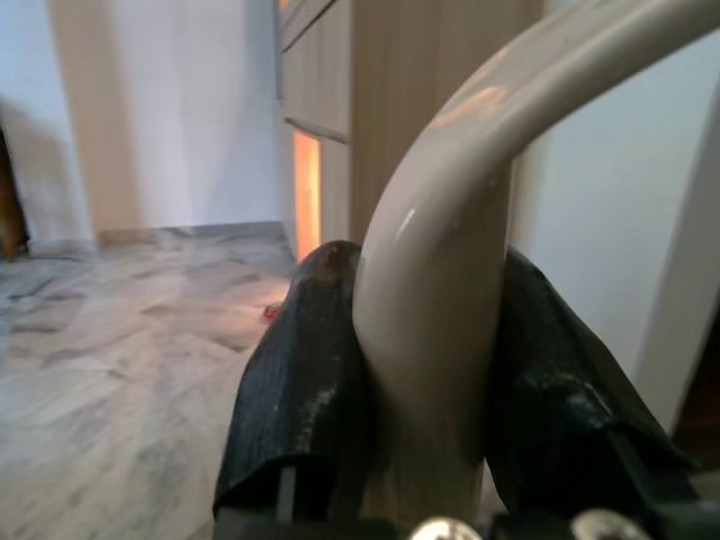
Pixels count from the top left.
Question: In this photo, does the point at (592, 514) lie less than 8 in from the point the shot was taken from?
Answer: Yes

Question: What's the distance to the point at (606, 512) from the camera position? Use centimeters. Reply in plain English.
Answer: The point at (606, 512) has a depth from the camera of 8.5 cm.

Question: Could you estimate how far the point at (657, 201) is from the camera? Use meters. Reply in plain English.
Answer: The depth of the point at (657, 201) is 0.799 m.

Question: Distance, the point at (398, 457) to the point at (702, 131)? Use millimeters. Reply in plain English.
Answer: The point at (398, 457) and the point at (702, 131) sit about 891 mm from each other.

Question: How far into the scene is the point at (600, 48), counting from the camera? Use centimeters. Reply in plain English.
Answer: The z-distance from the camera to the point at (600, 48) is 8.4 cm.

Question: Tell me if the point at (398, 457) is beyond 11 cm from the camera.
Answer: No

